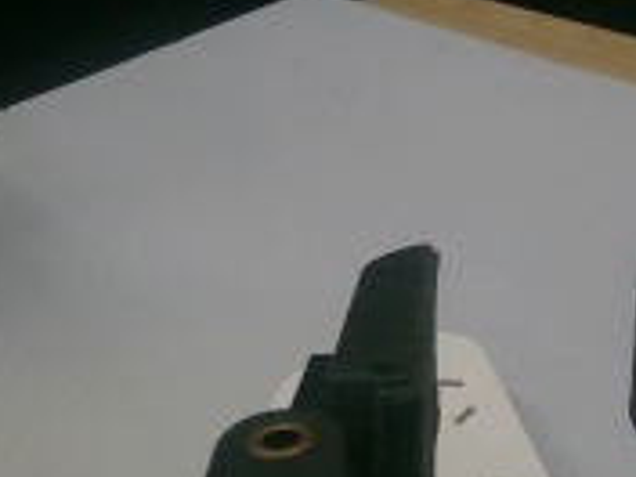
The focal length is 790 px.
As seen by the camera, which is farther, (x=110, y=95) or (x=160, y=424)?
(x=110, y=95)

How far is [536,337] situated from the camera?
11.25 inches

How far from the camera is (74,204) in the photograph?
0.418 meters

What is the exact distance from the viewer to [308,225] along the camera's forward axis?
37.1 centimetres

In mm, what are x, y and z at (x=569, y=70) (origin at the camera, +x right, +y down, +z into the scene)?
(153, -103, 464)

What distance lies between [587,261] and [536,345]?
5.5 centimetres

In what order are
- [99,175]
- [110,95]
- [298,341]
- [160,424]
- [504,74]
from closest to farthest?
[160,424] → [298,341] → [99,175] → [504,74] → [110,95]

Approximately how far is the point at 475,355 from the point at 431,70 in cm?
28.8

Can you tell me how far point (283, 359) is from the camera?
0.299m

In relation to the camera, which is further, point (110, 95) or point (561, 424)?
point (110, 95)

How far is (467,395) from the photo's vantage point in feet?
0.751

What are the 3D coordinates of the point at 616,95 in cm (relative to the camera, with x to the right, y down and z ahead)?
(17.0, -8.2, 43.0)

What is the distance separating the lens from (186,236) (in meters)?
0.378

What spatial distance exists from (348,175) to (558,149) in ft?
0.355

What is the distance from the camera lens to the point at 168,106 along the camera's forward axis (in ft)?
1.637

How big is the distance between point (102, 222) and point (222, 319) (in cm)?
10.5

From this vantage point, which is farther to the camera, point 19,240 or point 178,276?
point 19,240

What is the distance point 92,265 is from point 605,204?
0.765 feet

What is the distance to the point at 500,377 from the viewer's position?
273 millimetres

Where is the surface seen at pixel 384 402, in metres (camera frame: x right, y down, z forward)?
(0.006, 0.015, 0.070)

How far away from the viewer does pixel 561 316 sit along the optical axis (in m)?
0.293

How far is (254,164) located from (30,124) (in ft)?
0.526

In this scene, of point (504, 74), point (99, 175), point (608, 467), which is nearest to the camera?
point (608, 467)
